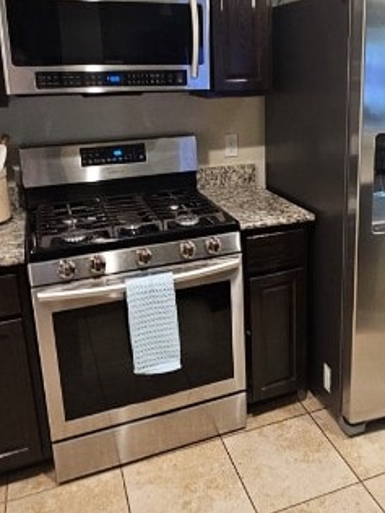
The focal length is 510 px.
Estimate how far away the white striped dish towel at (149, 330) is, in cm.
188.5
